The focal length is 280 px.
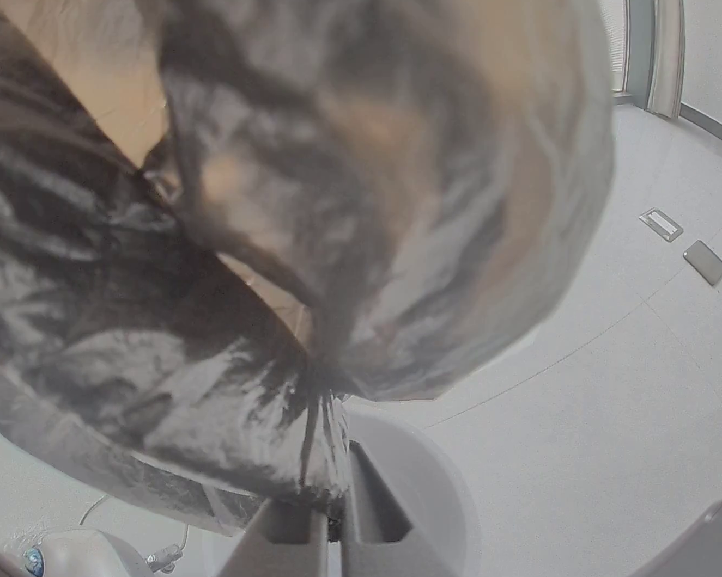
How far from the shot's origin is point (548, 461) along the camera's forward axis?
349 millimetres

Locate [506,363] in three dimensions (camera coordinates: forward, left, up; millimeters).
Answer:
(471, -262, -133)

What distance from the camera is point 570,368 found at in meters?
0.43

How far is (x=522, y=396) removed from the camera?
42.8 cm

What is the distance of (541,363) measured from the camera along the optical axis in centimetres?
45.5

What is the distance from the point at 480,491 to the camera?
0.35m

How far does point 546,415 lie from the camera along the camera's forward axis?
397 mm

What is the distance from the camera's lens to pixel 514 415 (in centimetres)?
41.2

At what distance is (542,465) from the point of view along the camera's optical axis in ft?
1.14

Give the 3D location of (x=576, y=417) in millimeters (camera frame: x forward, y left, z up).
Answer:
(379, -357, -207)

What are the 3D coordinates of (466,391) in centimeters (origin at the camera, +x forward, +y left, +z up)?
(45.8, -18.2, -17.5)

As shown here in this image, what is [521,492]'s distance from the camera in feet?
1.09
